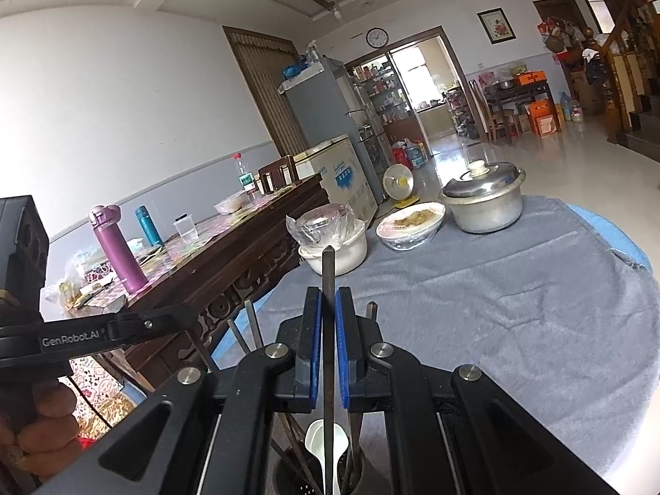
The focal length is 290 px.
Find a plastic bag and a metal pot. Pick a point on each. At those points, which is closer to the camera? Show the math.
Plastic bag: at (328, 224), depth ~ 66.7 cm
Metal pot: at (485, 199), depth ~ 51.6 cm
Comparison: 51.6 < 66.7
Answer: metal pot
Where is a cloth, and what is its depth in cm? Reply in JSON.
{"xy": [536, 302], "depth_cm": 32.0}
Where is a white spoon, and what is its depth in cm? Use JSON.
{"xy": [313, 441], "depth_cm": 17.9}
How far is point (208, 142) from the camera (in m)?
2.024
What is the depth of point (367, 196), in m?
2.810
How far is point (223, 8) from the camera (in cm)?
219.9
